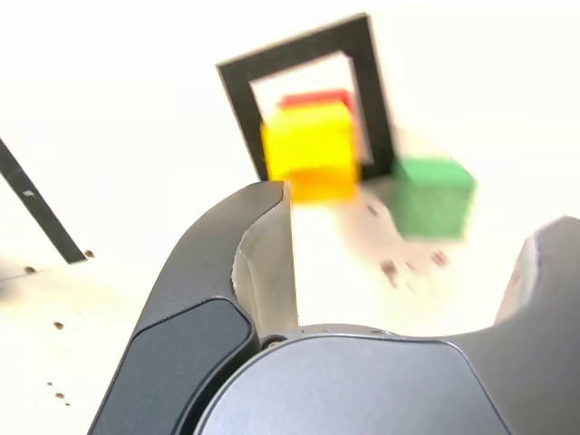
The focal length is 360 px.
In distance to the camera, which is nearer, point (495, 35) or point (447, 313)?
point (495, 35)

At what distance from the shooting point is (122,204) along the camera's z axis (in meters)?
0.28

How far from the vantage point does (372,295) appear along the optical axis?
0.30 m

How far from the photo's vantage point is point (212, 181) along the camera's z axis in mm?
260

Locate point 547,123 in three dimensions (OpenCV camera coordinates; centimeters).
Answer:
(16.7, -6.0, 22.4)

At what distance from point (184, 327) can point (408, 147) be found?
0.21 meters

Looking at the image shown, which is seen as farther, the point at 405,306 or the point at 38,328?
the point at 38,328

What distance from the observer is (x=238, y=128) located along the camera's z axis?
0.787 feet

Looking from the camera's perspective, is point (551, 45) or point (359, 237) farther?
point (359, 237)

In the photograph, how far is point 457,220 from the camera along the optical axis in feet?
0.72

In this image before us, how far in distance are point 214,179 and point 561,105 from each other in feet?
0.76

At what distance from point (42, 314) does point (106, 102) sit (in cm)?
23.3

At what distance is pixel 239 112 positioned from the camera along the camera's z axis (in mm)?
235

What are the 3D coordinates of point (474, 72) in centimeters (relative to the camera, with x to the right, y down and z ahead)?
(11.4, -8.8, 21.4)

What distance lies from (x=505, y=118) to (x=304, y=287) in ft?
0.63

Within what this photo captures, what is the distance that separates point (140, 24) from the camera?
0.21 metres

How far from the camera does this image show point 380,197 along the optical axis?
25.7cm

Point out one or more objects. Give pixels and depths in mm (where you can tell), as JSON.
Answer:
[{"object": "green cube", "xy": [434, 195], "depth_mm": 214}, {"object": "red cube", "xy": [315, 99]}, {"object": "yellow cube", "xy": [310, 153], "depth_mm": 160}]
